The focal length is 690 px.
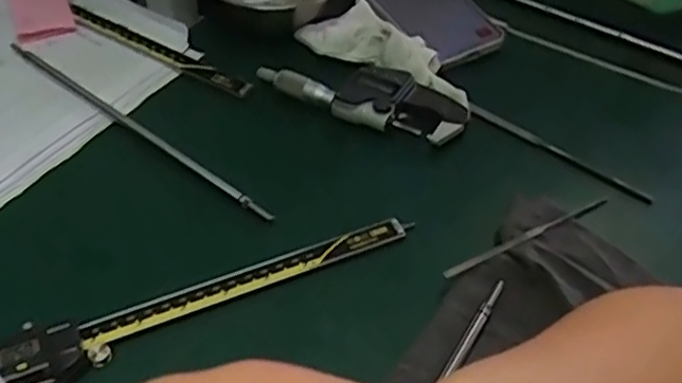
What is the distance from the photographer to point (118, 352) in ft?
1.254

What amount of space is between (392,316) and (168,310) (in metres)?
0.130

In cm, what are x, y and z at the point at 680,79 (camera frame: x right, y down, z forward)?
(26.6, -8.8, 54.1)

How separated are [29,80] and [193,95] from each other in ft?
0.403

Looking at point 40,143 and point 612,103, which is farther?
point 612,103

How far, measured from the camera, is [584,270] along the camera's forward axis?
41.8cm

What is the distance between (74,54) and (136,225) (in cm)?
17.3

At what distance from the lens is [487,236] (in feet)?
1.418

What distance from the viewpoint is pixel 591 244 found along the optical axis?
0.430 metres

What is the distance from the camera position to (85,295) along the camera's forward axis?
43.2 cm

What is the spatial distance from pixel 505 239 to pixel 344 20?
9.14 inches

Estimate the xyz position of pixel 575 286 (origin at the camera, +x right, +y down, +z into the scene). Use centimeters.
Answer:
(13.9, 5.6, 40.8)

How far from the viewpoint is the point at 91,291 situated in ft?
1.426

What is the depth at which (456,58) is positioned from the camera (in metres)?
0.550

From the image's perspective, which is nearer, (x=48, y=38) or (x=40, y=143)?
(x=40, y=143)

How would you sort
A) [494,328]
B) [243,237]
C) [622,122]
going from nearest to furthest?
[494,328] → [243,237] → [622,122]

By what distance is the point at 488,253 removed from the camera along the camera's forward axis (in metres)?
0.428

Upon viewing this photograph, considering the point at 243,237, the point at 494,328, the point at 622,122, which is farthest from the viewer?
the point at 622,122

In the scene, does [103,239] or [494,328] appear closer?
[494,328]

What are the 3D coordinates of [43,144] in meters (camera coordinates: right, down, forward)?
(-0.204, -0.032, 0.475)

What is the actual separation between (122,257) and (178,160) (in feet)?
0.246

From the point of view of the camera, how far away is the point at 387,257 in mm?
425

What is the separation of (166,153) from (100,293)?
0.338ft
